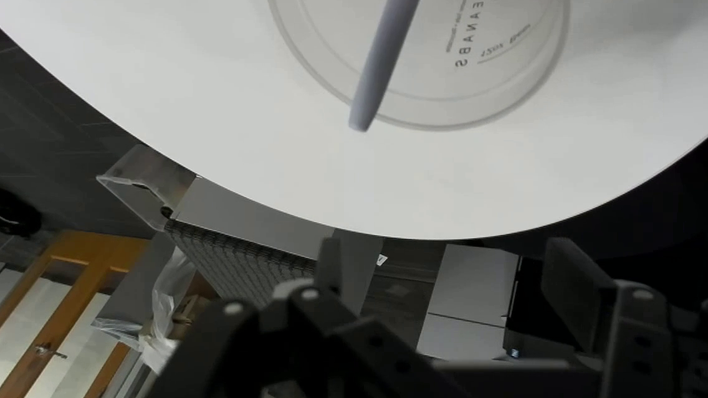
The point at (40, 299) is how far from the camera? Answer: Around 469.3 cm.
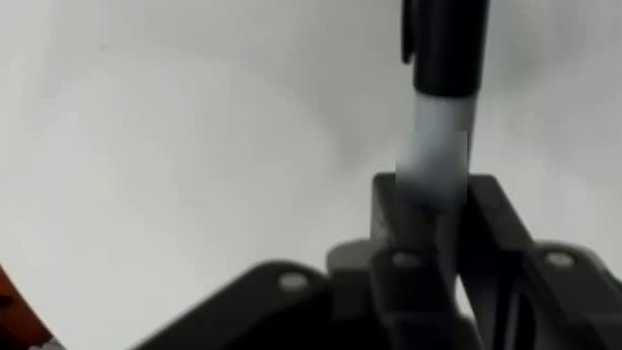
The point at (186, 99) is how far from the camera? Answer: Around 39.0 cm.
